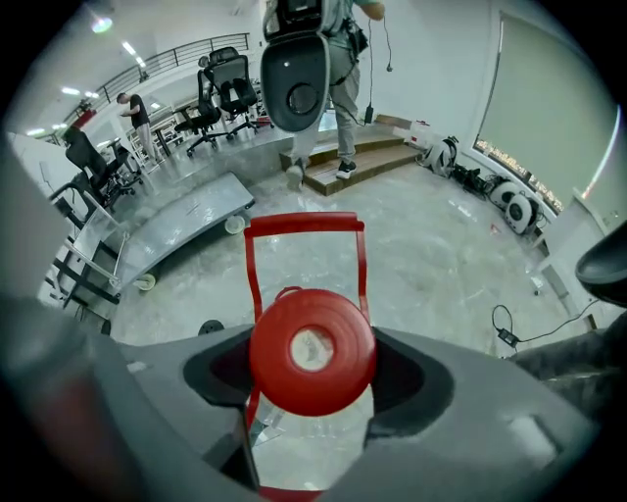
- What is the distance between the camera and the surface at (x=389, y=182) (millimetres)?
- approx. 1012 millimeters
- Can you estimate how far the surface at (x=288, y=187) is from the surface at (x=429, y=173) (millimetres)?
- approx. 1347 millimeters
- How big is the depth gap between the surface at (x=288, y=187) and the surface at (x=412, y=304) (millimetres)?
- approx. 520 millimeters
